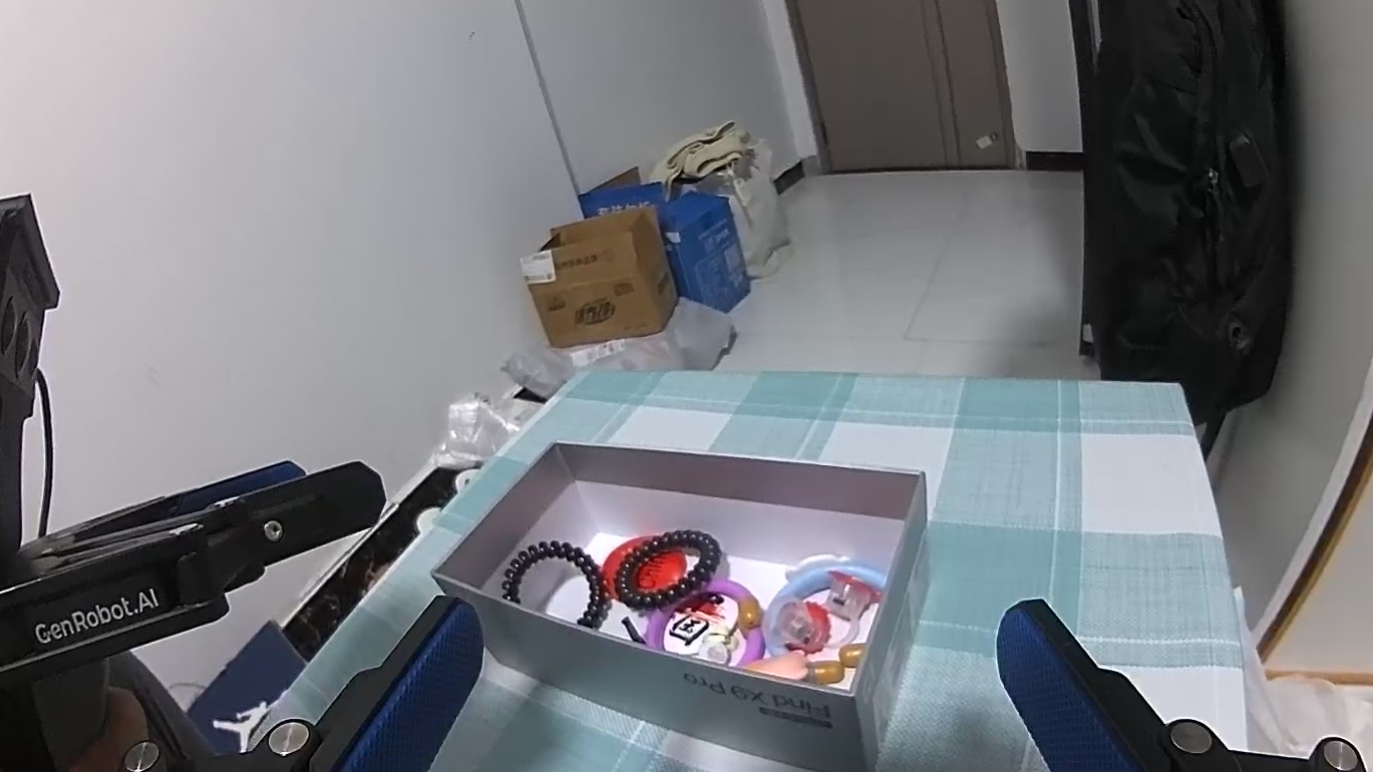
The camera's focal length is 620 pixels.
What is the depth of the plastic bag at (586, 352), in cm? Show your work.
True size ≈ 50.4 cm
Edges: (503, 367), (733, 328)
Size in pixels = √((733 - 503)² + (367 - 328)²) = 233 px
Depth = focal length × true size / size in pixels = 620 × 50.4 / 233 = 134.1 cm
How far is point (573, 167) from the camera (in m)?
1.36
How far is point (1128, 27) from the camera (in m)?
0.32
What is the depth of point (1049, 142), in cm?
201.4
